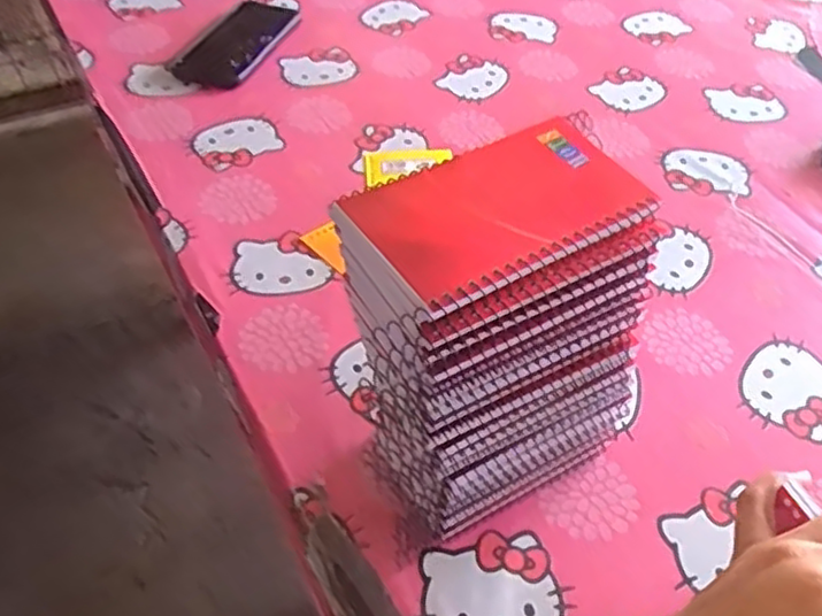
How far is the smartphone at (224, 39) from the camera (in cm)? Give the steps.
Edge pixels: (189, 85), (279, 4)
Physical span across the view ≈ 13.2 cm
Apparent span = √((279 − 189)² + (85 − 4)²) = 121 px
Focal length ≈ 760 px
Distance from the camera = focal length × physical span / apparent span = 760 × 13.2 / 121 = 82.9 cm
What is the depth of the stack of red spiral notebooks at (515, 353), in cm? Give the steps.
Edge pixels: (496, 140), (493, 512)
Physical span across the view ≈ 20.6 cm
Apparent span = √((496 − 493)² + (512 − 140)²) = 372 px
Distance from the camera = focal length × physical span / apparent span = 760 × 20.6 / 372 = 42.1 cm
